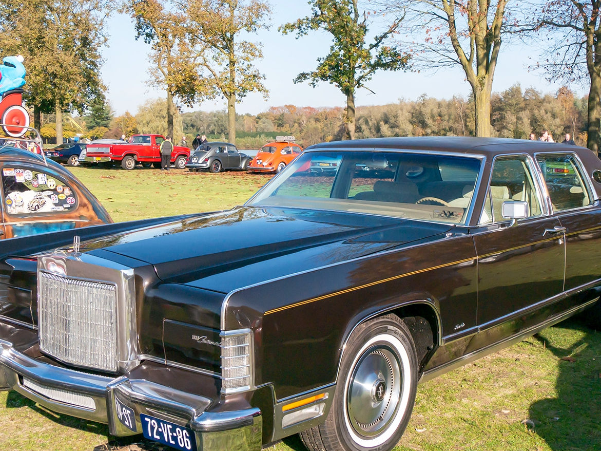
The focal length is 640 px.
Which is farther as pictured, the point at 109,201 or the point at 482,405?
the point at 109,201

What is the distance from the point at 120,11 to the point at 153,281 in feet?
136

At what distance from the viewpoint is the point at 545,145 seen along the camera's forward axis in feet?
16.8

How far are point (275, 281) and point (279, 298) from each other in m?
0.11

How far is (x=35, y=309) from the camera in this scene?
3594mm

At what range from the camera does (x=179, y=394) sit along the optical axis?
275 centimetres

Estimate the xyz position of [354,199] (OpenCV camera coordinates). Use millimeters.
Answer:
(395, -188, 4654)

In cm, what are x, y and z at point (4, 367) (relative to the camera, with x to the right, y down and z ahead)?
(-155, 74, 341)

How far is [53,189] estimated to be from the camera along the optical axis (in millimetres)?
5966

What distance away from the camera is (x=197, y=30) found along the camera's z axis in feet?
117

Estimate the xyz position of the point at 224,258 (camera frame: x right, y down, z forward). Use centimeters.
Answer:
(-39, 17, 334)

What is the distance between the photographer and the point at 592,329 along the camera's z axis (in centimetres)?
572

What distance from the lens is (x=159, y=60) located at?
37.3m

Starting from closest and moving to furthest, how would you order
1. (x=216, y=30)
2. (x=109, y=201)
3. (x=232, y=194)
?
(x=109, y=201)
(x=232, y=194)
(x=216, y=30)

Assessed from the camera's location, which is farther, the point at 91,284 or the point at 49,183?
the point at 49,183

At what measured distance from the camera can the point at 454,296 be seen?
3707mm

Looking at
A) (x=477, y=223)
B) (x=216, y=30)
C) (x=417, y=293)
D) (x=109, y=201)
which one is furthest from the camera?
(x=216, y=30)

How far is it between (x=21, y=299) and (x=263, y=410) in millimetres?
1795

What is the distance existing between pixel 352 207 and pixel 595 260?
206 centimetres

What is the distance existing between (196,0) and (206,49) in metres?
2.60

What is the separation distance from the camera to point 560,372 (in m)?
4.69

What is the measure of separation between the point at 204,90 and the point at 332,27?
867cm

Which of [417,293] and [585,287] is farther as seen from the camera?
[585,287]
